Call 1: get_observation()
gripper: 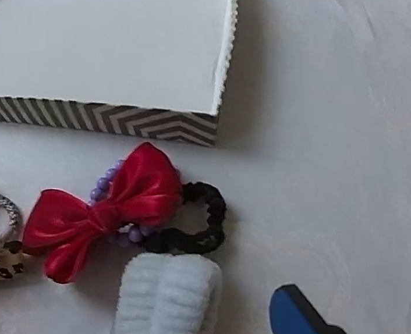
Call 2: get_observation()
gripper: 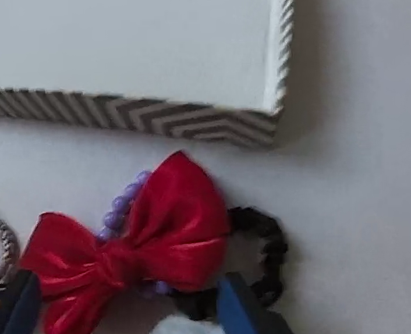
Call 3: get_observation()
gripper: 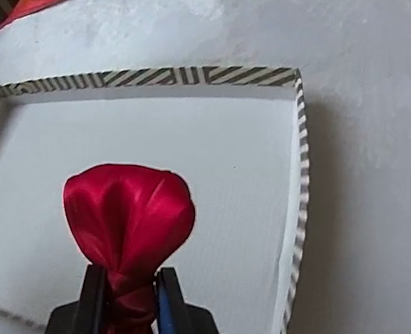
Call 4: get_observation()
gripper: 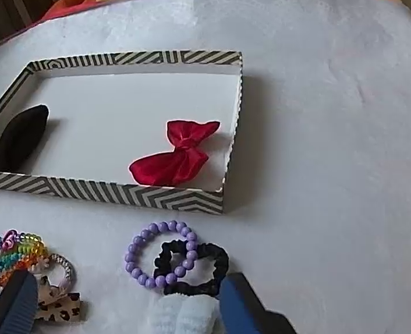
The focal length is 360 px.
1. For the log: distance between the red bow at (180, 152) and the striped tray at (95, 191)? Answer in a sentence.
The estimated distance from the striped tray at (95, 191) to the red bow at (180, 152) is 3.7 inches.
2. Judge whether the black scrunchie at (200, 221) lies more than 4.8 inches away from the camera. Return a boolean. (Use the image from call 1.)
true
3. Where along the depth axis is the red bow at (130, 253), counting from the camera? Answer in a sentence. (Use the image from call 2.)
From where the picture was taken, the red bow at (130, 253) is about 5.4 inches away.
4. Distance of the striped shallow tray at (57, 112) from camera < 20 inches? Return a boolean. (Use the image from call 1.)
true
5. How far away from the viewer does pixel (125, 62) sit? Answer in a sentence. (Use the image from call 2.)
The camera is separated from pixel (125, 62) by 8.8 inches.
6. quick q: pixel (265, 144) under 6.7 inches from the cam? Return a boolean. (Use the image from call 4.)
false
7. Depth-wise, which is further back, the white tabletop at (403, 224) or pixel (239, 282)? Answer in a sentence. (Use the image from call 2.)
Between the white tabletop at (403, 224) and pixel (239, 282), the more distant from the lens is the white tabletop at (403, 224).
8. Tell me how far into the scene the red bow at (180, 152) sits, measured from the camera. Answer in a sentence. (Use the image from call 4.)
The red bow at (180, 152) appears at a camera distance of 14.1 inches.
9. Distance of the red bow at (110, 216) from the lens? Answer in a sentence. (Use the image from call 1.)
The z-distance from the camera to the red bow at (110, 216) is 7.7 inches.
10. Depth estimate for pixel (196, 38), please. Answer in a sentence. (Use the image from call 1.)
The camera sees pixel (196, 38) at a depth of 12.8 inches.
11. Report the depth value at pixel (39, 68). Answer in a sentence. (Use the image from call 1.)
In camera coordinates, pixel (39, 68) has a depth of 11.9 inches.
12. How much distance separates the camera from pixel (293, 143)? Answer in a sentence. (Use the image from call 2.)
From where the picture was taken, pixel (293, 143) is about 7.6 inches away.
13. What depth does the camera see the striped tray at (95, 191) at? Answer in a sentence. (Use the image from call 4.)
The distance from the camera to the striped tray at (95, 191) is 13.2 inches.
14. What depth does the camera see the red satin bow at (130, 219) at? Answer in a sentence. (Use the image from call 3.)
The depth of the red satin bow at (130, 219) is 4.2 inches.
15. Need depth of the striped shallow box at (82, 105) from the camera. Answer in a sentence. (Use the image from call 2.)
The estimated depth of the striped shallow box at (82, 105) from the camera is 7.1 inches.
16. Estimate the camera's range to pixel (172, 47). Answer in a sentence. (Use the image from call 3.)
The range from the camera to pixel (172, 47) is 13.2 inches.
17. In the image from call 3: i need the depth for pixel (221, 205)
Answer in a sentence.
Looking through the camera, pixel (221, 205) is about 10.4 inches away.
